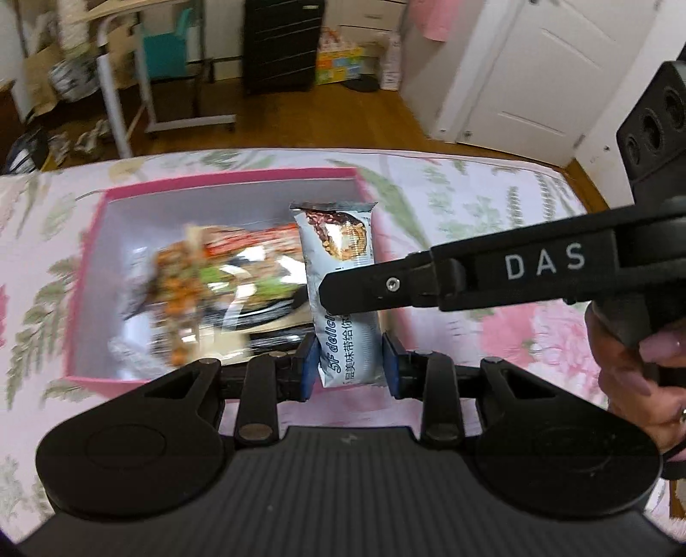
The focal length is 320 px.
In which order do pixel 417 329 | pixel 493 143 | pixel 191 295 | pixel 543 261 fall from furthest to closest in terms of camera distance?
pixel 493 143, pixel 417 329, pixel 191 295, pixel 543 261

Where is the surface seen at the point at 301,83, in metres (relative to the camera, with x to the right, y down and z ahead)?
(-0.222, -0.899, 1.391)

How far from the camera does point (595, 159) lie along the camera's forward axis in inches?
53.16

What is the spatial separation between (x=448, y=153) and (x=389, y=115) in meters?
0.349

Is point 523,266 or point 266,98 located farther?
point 266,98

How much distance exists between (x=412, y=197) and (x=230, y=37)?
139.2 centimetres

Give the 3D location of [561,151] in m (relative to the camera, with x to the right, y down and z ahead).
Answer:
(1.246, -0.664, 1.476)

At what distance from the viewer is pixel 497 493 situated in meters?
0.040

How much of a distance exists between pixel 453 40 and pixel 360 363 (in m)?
1.418

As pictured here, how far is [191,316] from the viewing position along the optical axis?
28.3 centimetres

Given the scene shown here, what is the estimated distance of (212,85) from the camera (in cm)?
135.0

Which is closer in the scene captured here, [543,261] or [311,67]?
[543,261]

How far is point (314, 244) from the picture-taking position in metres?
0.148

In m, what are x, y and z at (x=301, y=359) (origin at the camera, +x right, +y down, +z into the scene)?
(-0.016, 0.034, 0.111)

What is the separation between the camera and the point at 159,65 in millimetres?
960

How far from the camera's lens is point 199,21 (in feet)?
3.183

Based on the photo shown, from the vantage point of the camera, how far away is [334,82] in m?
1.520

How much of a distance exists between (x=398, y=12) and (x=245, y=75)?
890mm

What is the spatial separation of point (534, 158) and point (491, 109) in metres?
0.486

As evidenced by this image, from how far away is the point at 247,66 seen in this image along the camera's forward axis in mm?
1217

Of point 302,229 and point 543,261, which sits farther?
point 302,229

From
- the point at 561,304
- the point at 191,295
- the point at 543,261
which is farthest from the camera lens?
the point at 561,304

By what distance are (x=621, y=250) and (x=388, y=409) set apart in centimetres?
29.4
